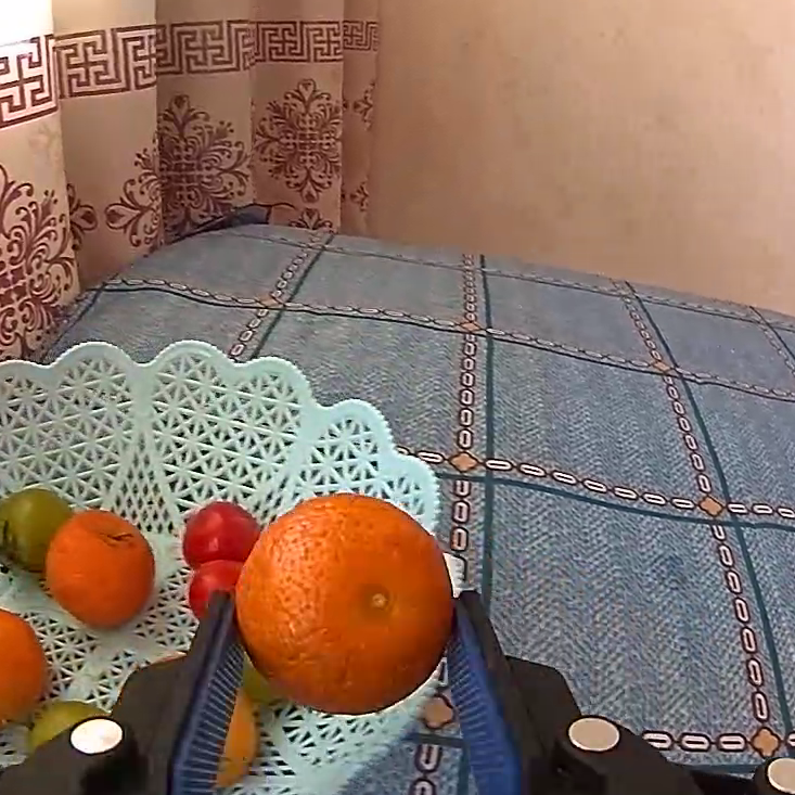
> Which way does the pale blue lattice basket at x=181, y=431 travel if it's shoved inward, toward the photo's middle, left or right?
right
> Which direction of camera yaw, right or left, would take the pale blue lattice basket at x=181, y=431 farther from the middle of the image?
right
